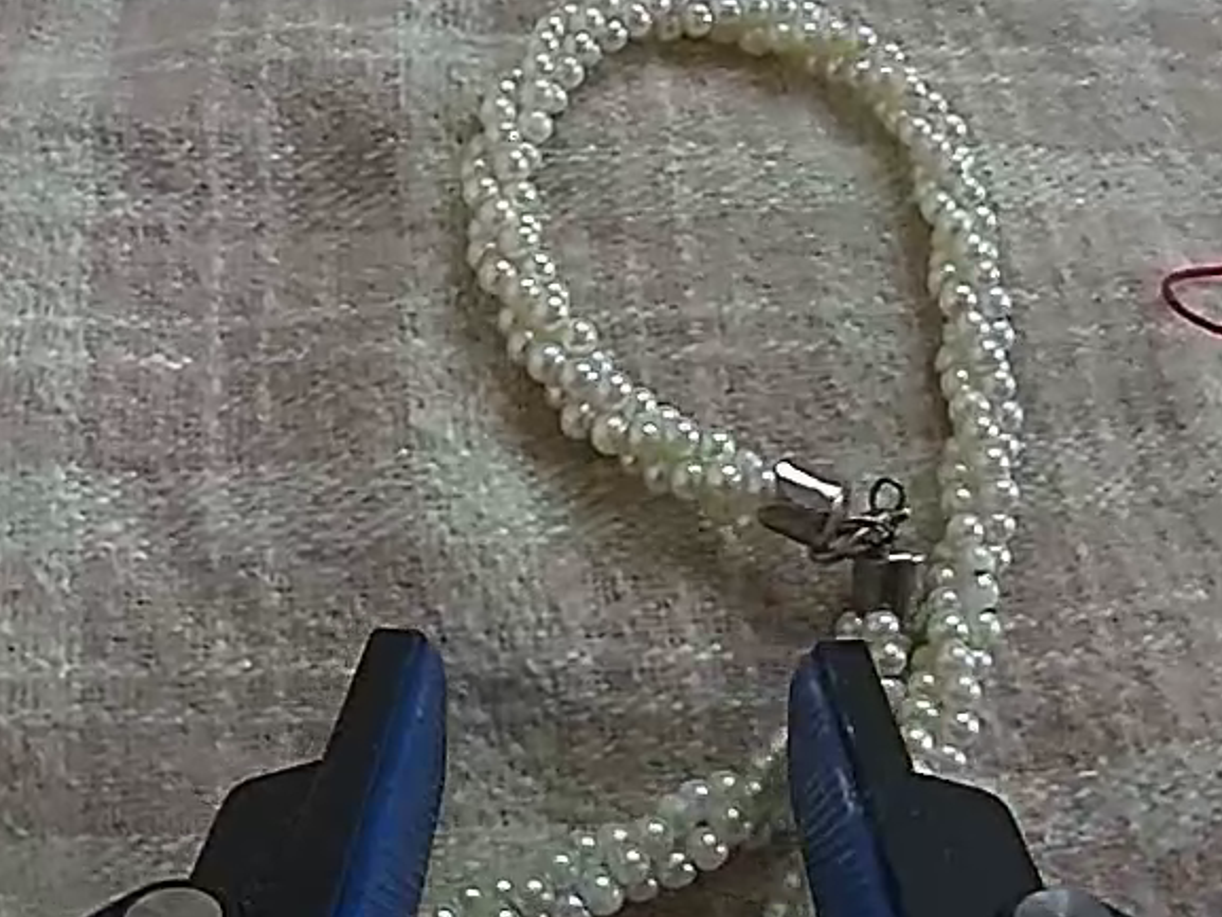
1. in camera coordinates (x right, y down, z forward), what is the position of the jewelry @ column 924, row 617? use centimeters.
(3.5, 3.0, 13.7)
